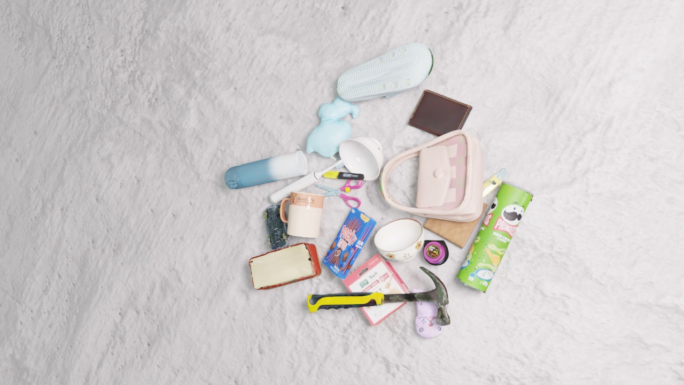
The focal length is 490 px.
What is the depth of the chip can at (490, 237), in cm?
104.7
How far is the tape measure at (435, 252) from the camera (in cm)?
110.2
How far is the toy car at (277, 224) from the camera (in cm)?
125.2
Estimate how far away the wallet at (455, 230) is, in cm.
110.8
